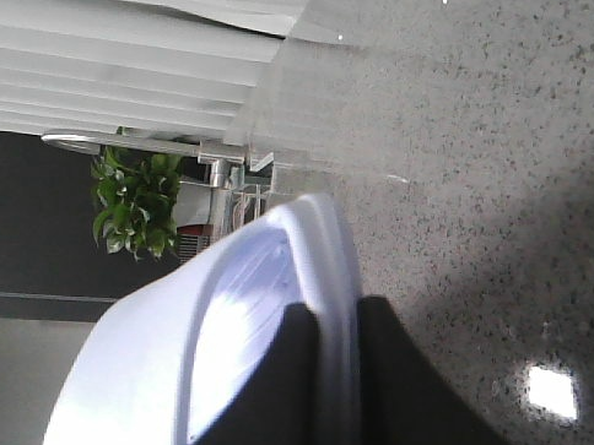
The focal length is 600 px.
**How far from the camera would you say point column 415, row 302 is?
A) 65.7 centimeters
B) 114.3 centimeters
C) 37.8 centimeters**
C

**Checking: how far is point column 341, row 433 from my camera right now?
A) 20.0 centimeters
B) 4.3 centimeters
C) 9.3 centimeters**
C

**Determine whether point column 246, row 15 is positioned farther from the camera than point column 338, row 175.
A) No
B) Yes**
B

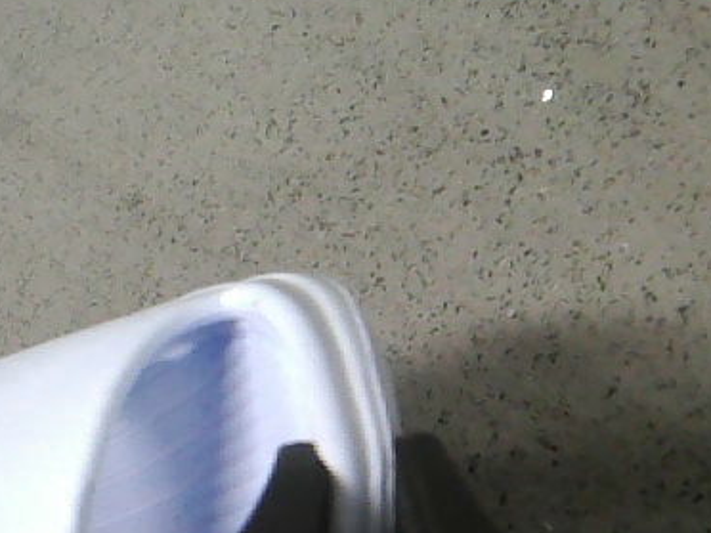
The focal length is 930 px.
**How far from the camera would you say point column 392, row 241 is?
A) 17.4 centimeters
B) 32.1 centimeters
C) 9.5 centimeters**
B

**Checking: how far is point column 337, row 63 from my camera right now?
A) 37.9 centimeters
B) 25.8 centimeters
C) 55.5 centimeters**
A

**Determine whether point column 224, row 260 is positioned farther from the camera than point column 664, row 211.
A) No
B) Yes**
B

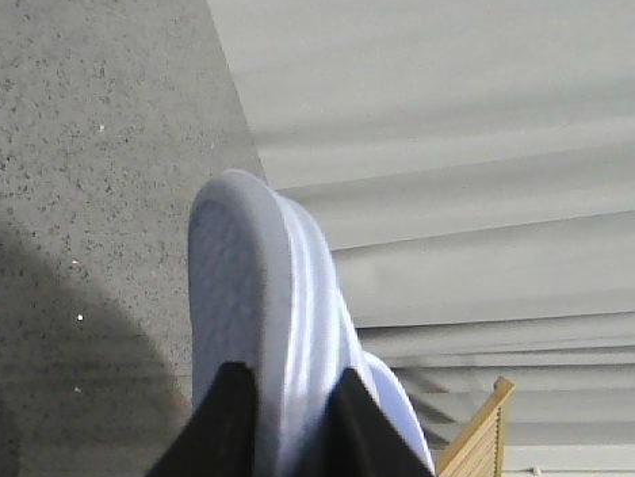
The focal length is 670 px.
**How far from the camera would you say point column 562, row 327 is?
A) 160.7 centimeters
B) 60.8 centimeters
C) 98.8 centimeters
D) 261.4 centimeters**
C

**Checking: how far is point column 14, row 347 from my camera right now?
A) 27.9 centimeters
B) 41.7 centimeters**
A

**Determine whether point column 385, row 167 is positioned farther from the camera than point column 343, row 371.
A) Yes
B) No**
A

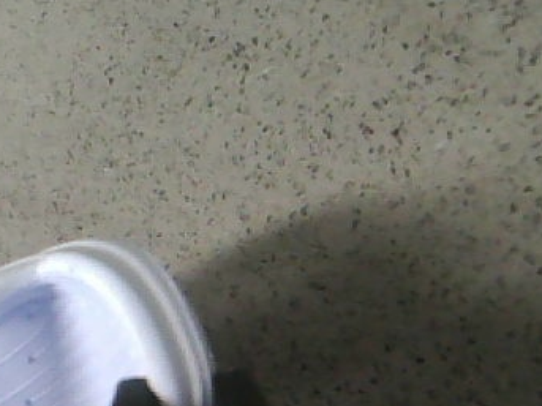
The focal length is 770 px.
**How far from the camera would you say point column 478, row 327 is?
A) 20.0 centimeters
B) 41.7 centimeters**
A

**Checking: how far is point column 114, row 291 from my camera right now?
A) 13.0 centimeters
B) 8.2 centimeters**
A

**Determine whether point column 460, row 259 is positioned farther from the camera than point column 174, row 337.
A) No
B) Yes**
B

